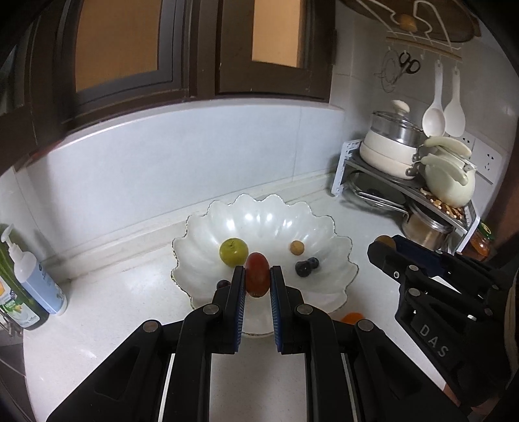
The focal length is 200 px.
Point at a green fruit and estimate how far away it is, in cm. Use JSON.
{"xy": [234, 252], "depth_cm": 31.1}
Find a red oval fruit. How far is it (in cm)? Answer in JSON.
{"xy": [257, 274], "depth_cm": 11.3}
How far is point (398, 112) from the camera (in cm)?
34.8
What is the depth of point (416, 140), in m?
0.342
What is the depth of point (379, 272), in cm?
34.0
